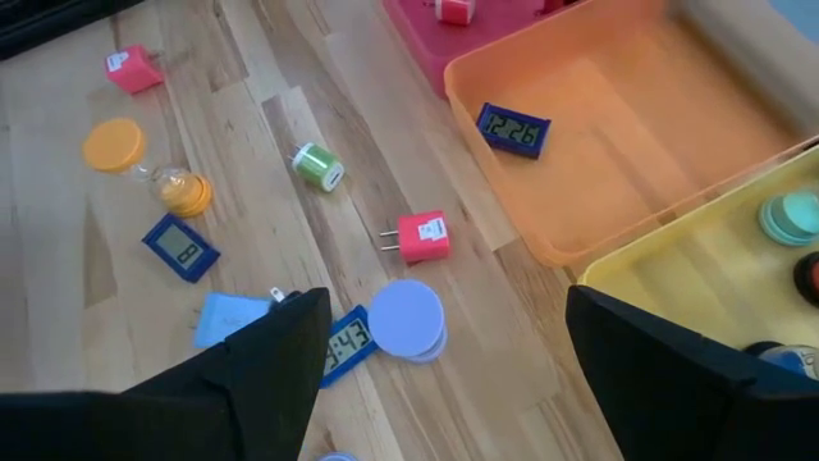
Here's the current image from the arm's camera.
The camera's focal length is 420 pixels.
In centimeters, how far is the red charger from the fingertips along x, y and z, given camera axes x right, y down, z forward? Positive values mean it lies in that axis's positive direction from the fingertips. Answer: -0.6, -1.3, 21.3
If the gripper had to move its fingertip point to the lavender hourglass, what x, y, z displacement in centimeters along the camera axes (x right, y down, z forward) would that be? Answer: -1.5, 3.2, 12.8
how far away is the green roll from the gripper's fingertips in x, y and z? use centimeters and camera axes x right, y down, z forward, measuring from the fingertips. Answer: -9.9, -7.3, 25.0
